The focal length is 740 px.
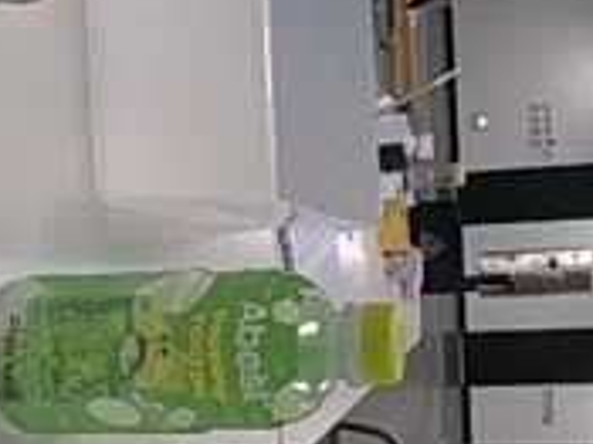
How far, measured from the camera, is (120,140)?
0.498 meters

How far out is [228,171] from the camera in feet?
1.551

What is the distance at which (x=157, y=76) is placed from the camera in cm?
49.4

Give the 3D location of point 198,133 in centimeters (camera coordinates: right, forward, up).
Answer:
(-6.0, 48.2, 5.5)

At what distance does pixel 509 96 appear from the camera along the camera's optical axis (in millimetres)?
7937

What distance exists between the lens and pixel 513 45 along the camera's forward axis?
312.76 inches

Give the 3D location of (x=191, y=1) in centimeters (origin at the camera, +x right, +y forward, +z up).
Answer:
(-6.4, 49.0, 13.9)

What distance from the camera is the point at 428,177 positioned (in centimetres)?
199.2

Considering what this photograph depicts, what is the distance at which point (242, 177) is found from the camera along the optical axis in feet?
1.540

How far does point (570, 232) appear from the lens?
7735mm

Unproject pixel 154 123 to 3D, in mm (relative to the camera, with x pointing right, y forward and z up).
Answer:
(-88, 492, 62)

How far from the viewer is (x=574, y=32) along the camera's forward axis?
778.8cm
